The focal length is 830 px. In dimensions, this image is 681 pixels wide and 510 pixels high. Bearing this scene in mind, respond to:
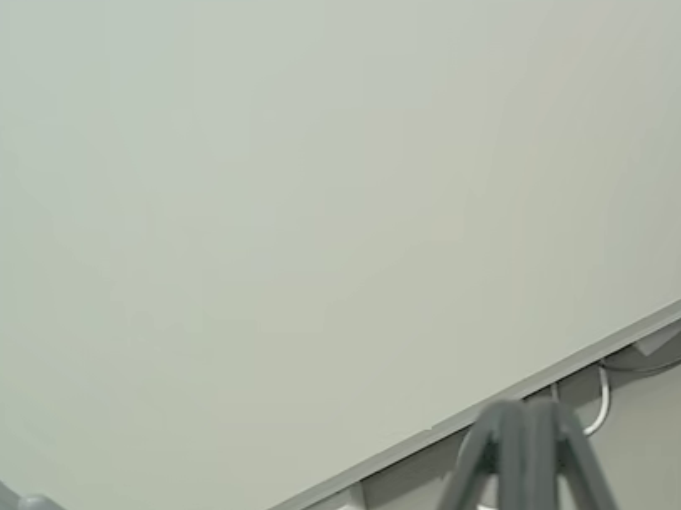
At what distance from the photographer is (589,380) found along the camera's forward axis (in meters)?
0.87

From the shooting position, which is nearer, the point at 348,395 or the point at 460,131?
the point at 460,131

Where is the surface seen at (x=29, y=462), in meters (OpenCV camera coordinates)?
(-0.331, 0.227, 0.947)

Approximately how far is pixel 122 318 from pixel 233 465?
0.20 meters

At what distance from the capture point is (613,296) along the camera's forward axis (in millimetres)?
758

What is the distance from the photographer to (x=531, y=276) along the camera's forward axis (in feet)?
2.49

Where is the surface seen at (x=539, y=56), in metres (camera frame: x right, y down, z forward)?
(0.158, -0.160, 0.666)

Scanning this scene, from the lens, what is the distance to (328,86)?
704mm

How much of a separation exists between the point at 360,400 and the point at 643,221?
13.45 inches

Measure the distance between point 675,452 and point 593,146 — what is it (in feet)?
0.96

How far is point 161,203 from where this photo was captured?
0.78 metres

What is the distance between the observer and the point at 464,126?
70.3cm

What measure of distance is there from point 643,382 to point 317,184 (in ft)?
1.27

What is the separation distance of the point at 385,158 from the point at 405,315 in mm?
158

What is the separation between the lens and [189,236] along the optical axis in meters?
0.79

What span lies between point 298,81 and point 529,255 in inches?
9.71

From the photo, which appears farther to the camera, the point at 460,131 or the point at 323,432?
the point at 323,432

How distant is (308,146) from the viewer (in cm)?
73.2

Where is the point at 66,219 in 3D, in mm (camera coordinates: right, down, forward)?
(-234, -26, 795)

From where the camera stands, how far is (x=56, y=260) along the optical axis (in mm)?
817

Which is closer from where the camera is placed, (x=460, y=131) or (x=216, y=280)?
(x=460, y=131)
